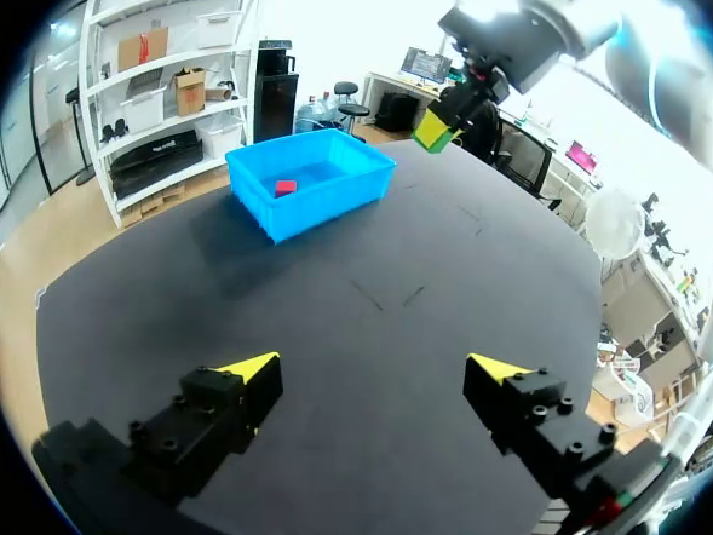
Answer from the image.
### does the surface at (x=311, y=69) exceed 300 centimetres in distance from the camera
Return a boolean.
False

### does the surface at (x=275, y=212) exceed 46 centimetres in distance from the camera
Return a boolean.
False

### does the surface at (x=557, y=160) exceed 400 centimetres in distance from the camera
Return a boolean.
False

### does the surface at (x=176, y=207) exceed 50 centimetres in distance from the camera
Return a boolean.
False

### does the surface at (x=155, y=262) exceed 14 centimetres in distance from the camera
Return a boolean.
True

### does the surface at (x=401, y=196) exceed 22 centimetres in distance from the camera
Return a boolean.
True

